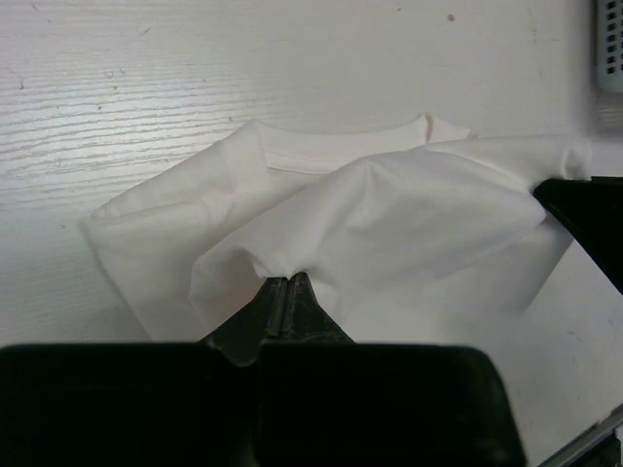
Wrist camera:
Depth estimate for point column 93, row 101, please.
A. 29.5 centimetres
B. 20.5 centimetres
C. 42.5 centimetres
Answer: B
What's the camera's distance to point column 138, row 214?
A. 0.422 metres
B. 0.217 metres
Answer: B
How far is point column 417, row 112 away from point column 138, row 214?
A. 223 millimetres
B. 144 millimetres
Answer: A
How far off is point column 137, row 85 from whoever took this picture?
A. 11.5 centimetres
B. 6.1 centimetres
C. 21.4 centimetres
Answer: C
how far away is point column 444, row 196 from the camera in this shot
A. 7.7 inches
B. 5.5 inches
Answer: A
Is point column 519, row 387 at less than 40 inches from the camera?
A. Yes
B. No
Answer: A
